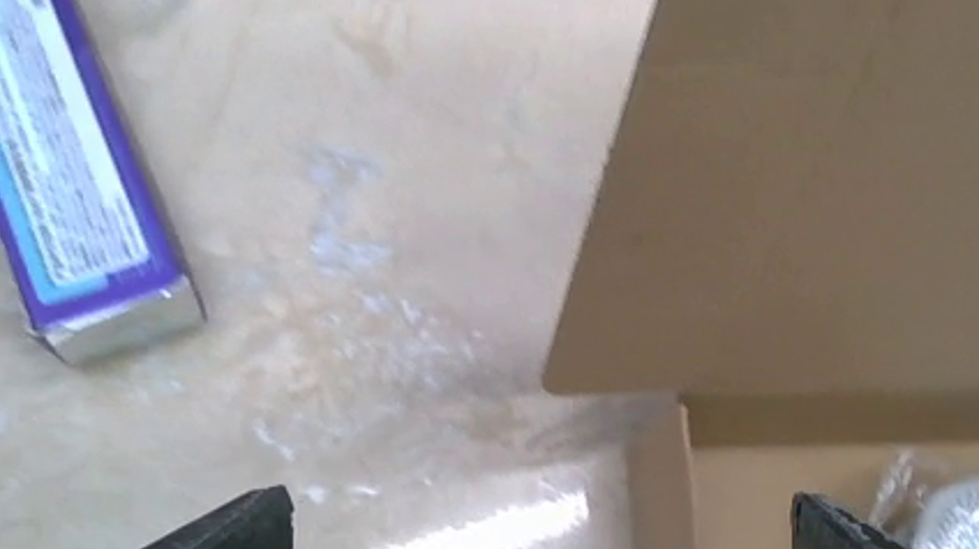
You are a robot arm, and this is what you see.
Operator: Would you be wrong to say the purple pack is in neither the centre nor the left of the picture?
Robot: yes
Operator: To widen the gap between the lid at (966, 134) and the purple pack by nudging only the purple pack, which side of the purple pack do you touch, left or right, in the camera's view?
Robot: right
